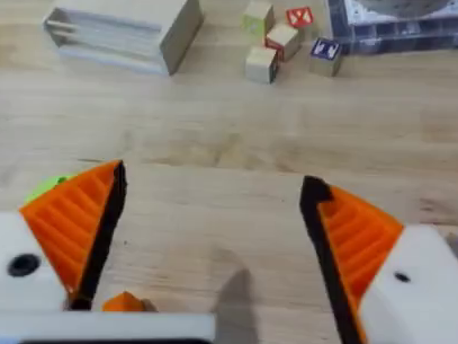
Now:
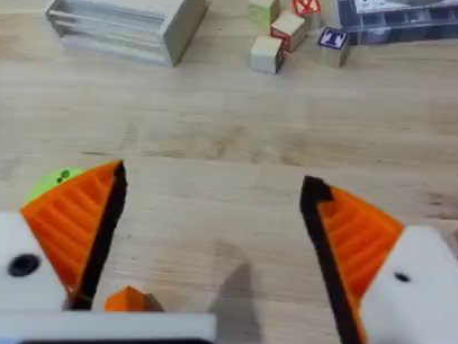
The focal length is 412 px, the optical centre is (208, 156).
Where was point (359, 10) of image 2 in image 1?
[351, 22]
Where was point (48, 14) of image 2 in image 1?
[46, 24]
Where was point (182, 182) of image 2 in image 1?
[179, 189]
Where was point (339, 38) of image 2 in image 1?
[332, 49]
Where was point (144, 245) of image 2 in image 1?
[141, 251]
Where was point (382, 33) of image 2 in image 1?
[373, 44]
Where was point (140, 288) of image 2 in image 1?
[137, 293]
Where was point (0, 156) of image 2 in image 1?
out of view
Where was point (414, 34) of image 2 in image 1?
[405, 45]
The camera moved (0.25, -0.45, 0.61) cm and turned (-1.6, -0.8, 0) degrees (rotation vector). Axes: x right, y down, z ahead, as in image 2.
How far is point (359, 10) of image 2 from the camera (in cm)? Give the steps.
In image 1: (351, 22)
Lens distortion: small
Corrected for the turn = (351, 22) rotated by (1.6, 0.8, 0) degrees = (359, 8)
Parallax in y = 8 − 10 = -2 px, too small to triangulate
Depth ≈ 46.8 cm
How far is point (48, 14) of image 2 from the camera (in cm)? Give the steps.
In image 1: (46, 24)
Lens distortion: small
Corrected for the turn = (46, 24) rotated by (1.6, 0.8, 0) degrees = (51, 12)
Parallax in x = 51 − 48 = 3 px, too small to triangulate
Depth ≈ 53.5 cm
